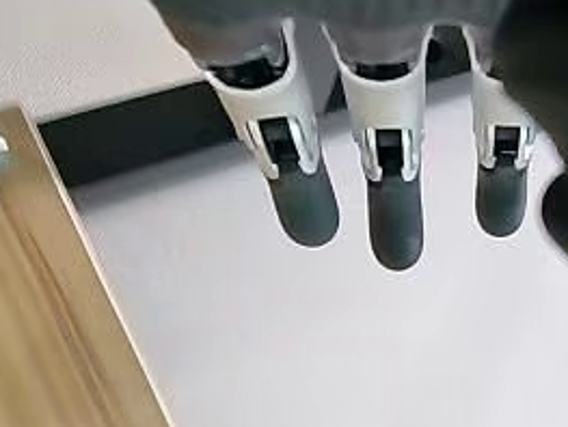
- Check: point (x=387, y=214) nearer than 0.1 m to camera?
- no
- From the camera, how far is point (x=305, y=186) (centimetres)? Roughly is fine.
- Around 17 cm.
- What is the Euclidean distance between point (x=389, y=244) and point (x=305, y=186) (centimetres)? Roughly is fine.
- roughly 3 cm
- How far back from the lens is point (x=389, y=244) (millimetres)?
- About 174 mm from the camera.
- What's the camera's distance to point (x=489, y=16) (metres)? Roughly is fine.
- That's 0.08 m.
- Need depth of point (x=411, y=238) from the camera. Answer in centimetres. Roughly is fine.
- Roughly 18 cm.
